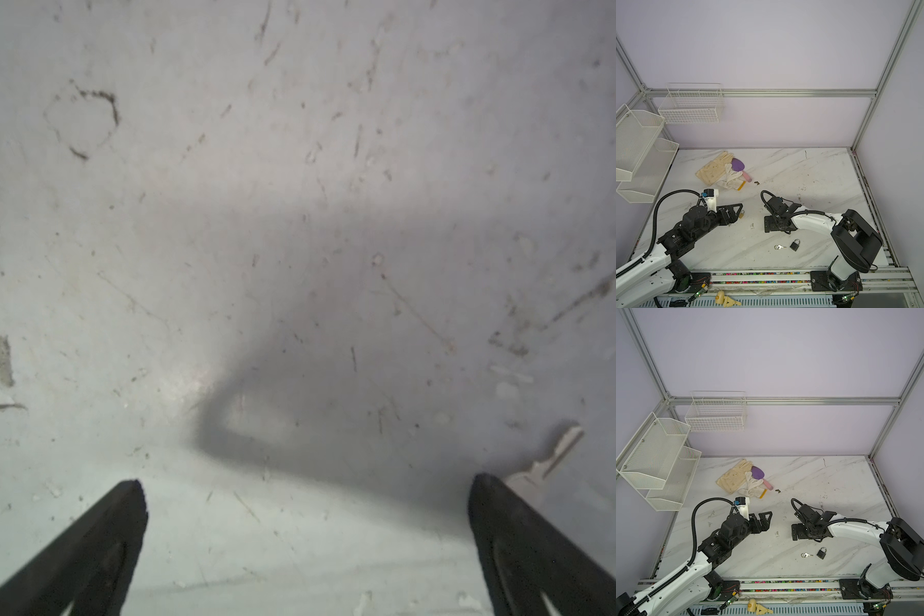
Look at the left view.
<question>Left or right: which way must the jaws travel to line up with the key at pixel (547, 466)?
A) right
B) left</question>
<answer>A) right</answer>
